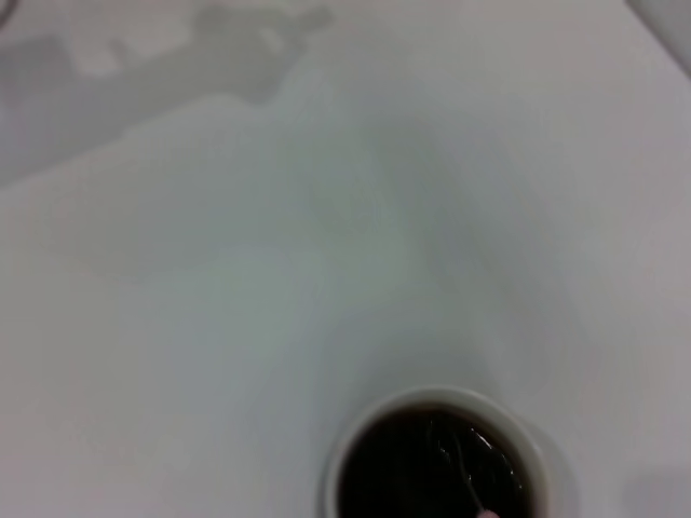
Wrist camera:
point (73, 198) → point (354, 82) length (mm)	182
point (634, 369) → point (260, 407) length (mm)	189
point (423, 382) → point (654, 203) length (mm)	172
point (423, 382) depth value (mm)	328
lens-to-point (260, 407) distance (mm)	321
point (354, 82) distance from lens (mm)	415
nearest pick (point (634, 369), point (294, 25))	point (634, 369)
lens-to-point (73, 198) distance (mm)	376
